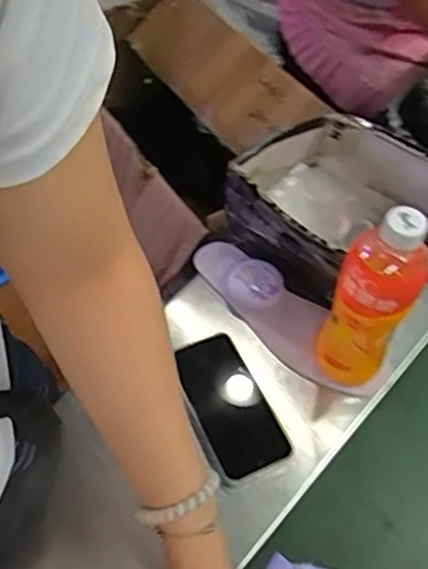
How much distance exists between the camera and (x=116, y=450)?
405mm

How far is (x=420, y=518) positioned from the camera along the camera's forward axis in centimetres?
60.7

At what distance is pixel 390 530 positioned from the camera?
60.3 centimetres

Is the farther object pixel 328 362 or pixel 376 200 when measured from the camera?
pixel 376 200

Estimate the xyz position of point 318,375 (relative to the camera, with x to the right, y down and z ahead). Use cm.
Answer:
(10.4, 9.3, 64.8)

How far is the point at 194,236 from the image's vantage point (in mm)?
883

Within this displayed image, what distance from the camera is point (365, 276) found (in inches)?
20.11

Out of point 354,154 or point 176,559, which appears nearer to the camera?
point 176,559

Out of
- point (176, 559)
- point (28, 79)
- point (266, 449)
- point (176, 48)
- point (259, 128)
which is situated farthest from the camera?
point (176, 48)

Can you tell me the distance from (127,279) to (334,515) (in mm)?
365

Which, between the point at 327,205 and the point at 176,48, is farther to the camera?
the point at 176,48

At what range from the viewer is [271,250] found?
2.276 feet

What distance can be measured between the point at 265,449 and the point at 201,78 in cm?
82.9

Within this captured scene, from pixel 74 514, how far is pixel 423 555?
0.319 meters

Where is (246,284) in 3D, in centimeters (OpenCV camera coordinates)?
(3.4, 0.0, 69.2)

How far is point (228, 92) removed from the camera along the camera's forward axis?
46.35 inches

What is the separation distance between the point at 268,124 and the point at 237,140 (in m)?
0.062

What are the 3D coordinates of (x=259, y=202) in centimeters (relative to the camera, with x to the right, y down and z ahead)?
(4.6, -8.6, 65.4)

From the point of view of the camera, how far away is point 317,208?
0.733 meters

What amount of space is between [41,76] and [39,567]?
0.449 meters

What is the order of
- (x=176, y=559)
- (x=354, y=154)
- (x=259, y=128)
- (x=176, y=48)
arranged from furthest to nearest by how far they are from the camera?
(x=176, y=48) → (x=259, y=128) → (x=354, y=154) → (x=176, y=559)

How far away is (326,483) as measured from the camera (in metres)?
0.627

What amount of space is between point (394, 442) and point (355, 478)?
0.056 m
